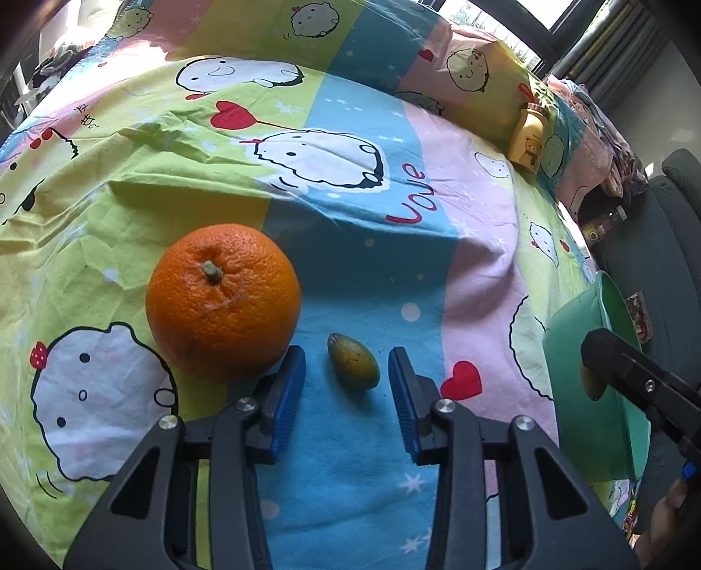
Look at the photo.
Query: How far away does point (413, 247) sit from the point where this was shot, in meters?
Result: 0.158 meters
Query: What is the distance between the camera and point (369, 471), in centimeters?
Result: 10.9 centimeters
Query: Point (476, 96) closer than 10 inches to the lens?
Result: no
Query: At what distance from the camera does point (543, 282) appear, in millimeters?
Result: 234 millimeters
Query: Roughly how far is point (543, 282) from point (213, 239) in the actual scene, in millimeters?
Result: 294 millimeters
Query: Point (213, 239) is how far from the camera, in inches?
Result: 3.4 inches
